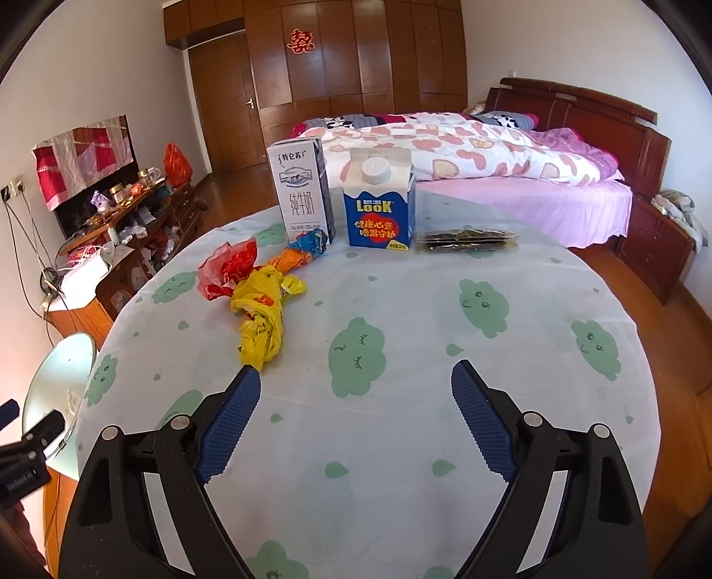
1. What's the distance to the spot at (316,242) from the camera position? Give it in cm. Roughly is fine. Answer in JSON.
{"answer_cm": 29}
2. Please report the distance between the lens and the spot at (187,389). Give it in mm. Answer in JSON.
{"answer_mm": 188}
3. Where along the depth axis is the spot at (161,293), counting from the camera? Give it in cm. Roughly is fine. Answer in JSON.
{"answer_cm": 28}
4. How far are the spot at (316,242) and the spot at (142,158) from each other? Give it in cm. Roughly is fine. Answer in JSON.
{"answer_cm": 260}
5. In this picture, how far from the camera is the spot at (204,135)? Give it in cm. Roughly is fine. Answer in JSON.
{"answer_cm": 303}
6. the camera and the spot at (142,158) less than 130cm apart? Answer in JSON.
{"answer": false}
